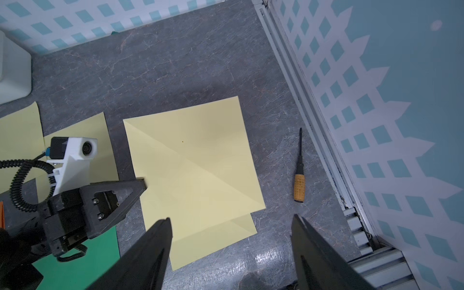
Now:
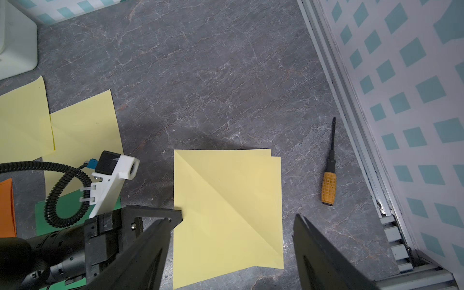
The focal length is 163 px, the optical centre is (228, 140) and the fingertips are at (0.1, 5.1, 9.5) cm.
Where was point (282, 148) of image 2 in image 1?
[259, 156]
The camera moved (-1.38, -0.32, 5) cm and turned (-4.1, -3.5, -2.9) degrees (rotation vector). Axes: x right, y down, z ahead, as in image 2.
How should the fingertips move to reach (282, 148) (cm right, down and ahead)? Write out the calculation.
Same point in image 1: (259, 156)
Lens distortion: small
Without the rotation = (259, 156) rotated by (4.1, 3.5, 2.9) degrees = (269, 146)
Disparity in x = 269 − 282 = -13 px
Pixels from centre = 269 − 228 = 41 px
Depth = (focal length × move right − pixels from centre × move ahead) ÷ disparity = (163 × (-1.38) − 41 × 5) ÷ (-13) = (-224.94 − 205) ÷ (-13) = -429.94 ÷ (-13) = 33.1 cm
Right of the camera ≈ 11.1 cm
Down from the camera ≈ 1.5 cm
From the fingertips = (right, down, depth) − fingertips = (11.1, 1.5, 33.1) − (0.1, 5.1, 9.5) = (11.0, -3.6, 23.6) cm
Between the fingers? no
